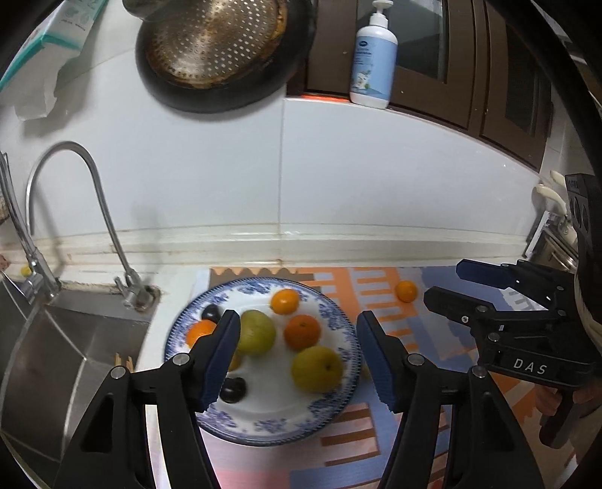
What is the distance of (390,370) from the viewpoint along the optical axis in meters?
0.070

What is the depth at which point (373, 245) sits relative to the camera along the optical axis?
1.222ft

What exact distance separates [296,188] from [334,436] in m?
0.304

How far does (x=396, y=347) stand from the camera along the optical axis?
8.1cm

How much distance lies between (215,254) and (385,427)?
0.331 meters

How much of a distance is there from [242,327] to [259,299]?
3.26 inches

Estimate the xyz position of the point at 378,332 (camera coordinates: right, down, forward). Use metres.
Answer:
(0.034, 0.033, 0.092)

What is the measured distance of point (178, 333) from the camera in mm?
232

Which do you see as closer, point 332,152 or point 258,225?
point 332,152

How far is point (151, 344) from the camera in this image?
22.8 centimetres

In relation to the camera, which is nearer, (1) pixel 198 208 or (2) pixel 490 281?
(2) pixel 490 281

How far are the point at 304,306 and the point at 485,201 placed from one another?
421 mm

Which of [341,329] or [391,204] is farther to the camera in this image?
[391,204]

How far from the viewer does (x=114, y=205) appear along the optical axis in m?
0.288

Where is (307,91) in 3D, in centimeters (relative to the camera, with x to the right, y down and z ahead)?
(1.4, -24.8, 28.7)

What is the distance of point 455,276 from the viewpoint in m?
0.359

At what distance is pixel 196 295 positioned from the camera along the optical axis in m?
0.300
